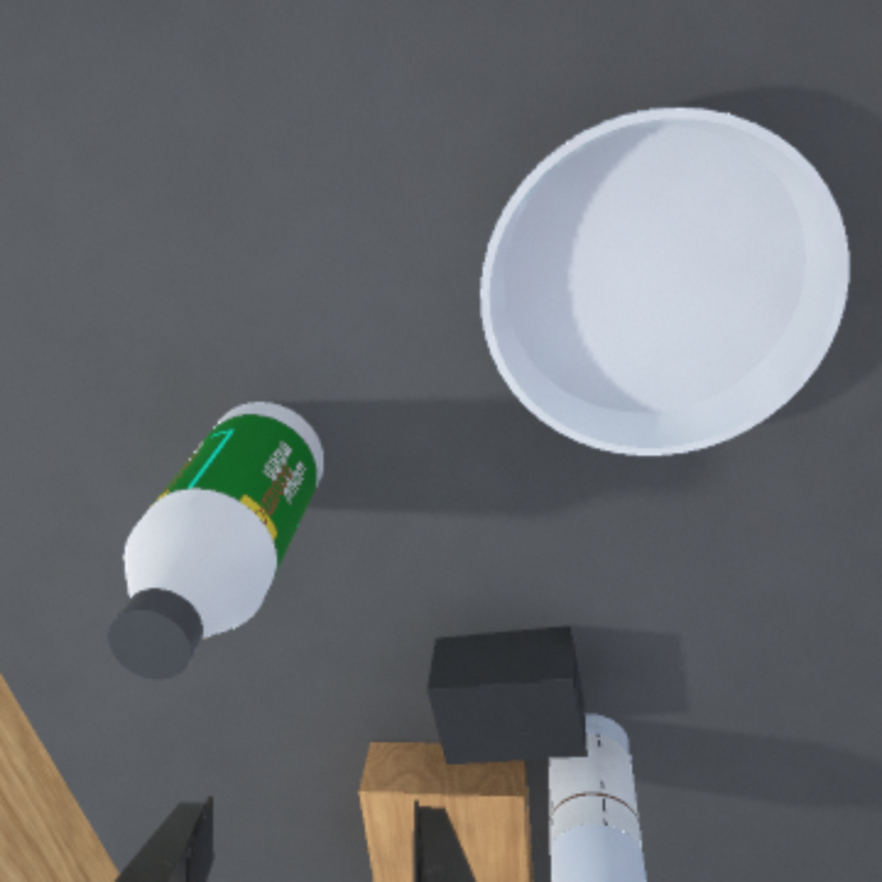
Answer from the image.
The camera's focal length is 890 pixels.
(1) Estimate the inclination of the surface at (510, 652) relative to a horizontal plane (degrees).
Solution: Approximately 90°.
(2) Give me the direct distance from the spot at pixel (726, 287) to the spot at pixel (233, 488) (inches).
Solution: Approximately 8.7 inches.
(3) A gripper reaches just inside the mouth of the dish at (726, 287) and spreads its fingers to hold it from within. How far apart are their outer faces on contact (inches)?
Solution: Approximately 5.2 inches.
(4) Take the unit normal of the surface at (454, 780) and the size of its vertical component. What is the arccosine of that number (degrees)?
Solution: Approximately 90°.
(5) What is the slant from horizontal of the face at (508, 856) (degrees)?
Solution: Approximately 0°.
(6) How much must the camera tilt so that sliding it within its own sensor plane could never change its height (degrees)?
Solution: Approximately 26°.
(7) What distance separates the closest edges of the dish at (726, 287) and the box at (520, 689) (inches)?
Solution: Approximately 4.5 inches.
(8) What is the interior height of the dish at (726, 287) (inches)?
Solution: Approximately 1.0 inches.
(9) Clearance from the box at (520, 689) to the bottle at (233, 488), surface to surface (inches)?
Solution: Approximately 4.1 inches.
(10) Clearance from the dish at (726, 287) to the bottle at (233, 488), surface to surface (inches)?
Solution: Approximately 4.0 inches.
